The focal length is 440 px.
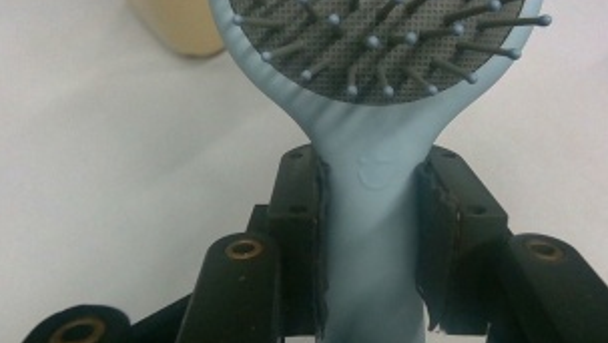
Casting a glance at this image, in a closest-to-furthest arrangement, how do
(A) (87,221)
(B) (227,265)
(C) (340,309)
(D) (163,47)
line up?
(B) (227,265), (C) (340,309), (A) (87,221), (D) (163,47)

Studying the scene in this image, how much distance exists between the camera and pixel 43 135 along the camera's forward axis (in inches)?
9.21

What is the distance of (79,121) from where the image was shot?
0.778 feet

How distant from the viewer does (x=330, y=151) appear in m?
0.081

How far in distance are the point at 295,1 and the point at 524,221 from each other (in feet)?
0.589

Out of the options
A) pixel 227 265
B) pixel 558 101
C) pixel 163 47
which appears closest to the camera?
pixel 227 265

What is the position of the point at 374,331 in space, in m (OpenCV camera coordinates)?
(0.014, 0.032, 0.086)

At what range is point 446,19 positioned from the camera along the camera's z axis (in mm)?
75

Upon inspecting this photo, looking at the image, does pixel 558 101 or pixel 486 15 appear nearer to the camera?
pixel 486 15

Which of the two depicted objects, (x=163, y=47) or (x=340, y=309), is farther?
(x=163, y=47)

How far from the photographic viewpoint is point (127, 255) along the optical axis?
20.7 centimetres

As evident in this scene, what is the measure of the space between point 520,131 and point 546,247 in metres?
0.184

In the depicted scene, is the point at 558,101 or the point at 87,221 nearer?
the point at 87,221

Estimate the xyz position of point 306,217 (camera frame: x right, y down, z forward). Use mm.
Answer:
(0, 7, 69)

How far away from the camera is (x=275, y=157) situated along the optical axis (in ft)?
0.741

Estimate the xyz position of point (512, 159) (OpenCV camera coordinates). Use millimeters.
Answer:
(109, -6, 222)

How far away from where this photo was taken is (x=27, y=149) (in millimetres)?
231

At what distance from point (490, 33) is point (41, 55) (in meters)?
0.258

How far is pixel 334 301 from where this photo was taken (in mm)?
88

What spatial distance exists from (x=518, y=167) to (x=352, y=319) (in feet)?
0.560

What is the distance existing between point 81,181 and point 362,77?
190 millimetres

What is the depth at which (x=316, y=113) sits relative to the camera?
0.080m
